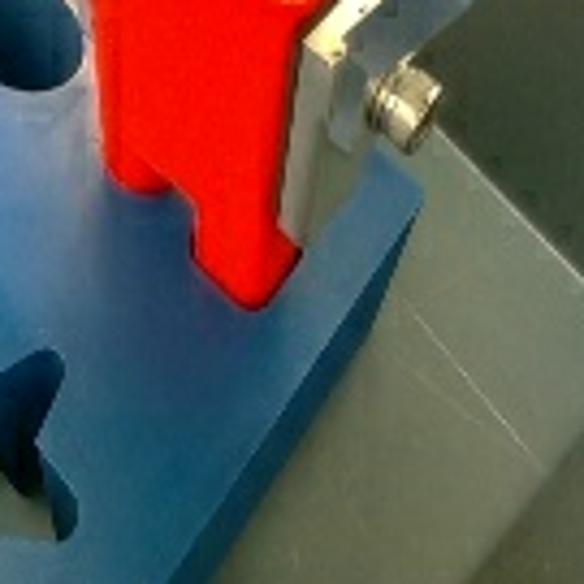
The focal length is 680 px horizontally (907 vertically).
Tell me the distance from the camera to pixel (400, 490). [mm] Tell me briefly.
That's 199 mm.

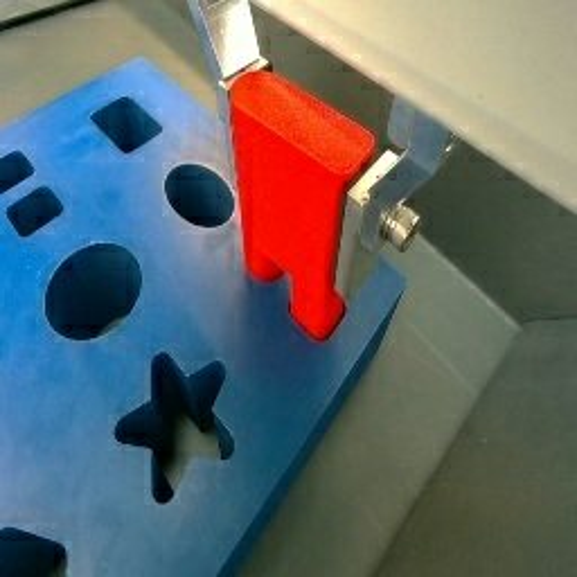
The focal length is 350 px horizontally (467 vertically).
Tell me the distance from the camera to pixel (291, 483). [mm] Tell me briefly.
That's 160 mm.

